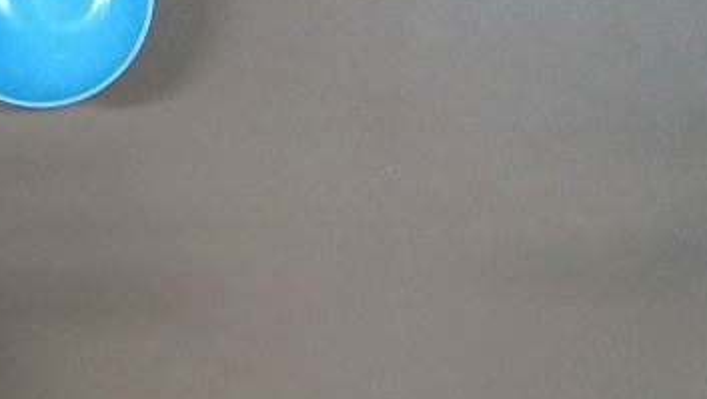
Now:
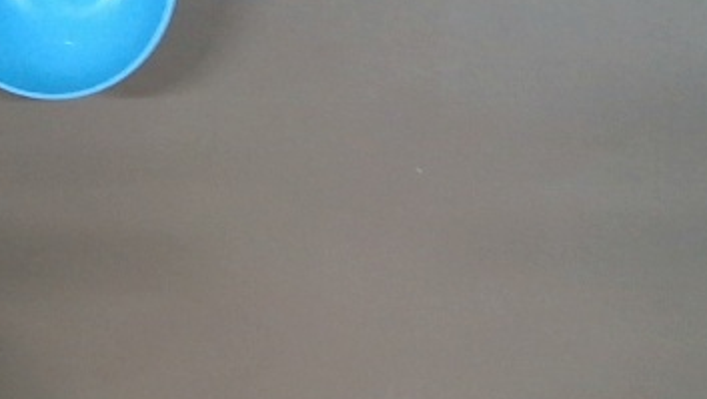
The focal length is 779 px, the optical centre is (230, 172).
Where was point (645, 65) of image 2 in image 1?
[599, 64]
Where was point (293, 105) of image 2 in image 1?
[269, 110]
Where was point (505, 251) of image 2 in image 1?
[476, 244]
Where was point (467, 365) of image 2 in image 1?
[445, 356]
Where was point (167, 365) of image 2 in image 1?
[158, 363]
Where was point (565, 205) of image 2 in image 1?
[531, 199]
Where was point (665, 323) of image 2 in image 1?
[633, 311]
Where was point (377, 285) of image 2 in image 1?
[355, 280]
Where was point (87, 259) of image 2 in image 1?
[79, 262]
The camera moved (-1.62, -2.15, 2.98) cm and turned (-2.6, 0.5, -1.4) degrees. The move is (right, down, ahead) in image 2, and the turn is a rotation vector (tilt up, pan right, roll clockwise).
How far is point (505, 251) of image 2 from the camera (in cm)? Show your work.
In image 1: (476, 244)
Lens distortion: small
Without the rotation = (476, 244) rotated by (2.6, -0.5, 1.4) degrees = (466, 214)
Parallax in x = 466 - 505 = -39 px
Pixels from centre = 466 - 230 = 236 px
Depth = (focal length * move right - pixels from centre * move ahead) / parallax = (779 * (-1.62) - 236 * 2.98) / (-39) = (-1261.98 - 703.28) / (-39) = -1965.26 / (-39) = 50.4 cm
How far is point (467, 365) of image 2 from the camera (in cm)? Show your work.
In image 1: (445, 356)
Lens distortion: small
Without the rotation = (445, 356) rotated by (2.6, -0.5, 1.4) degrees = (432, 324)
Parallax in y = 324 - 365 = -41 px
Pixels from centre = 324 - 172 = 152 px
Depth = (focal length * move down - pixels from centre * move ahead) / parallax = (779 * (-2.15) - 152 * 2.98) / (-41) = (-1674.85 - 452.96) / (-41) = -2127.81 / (-41) = 51.9 cm
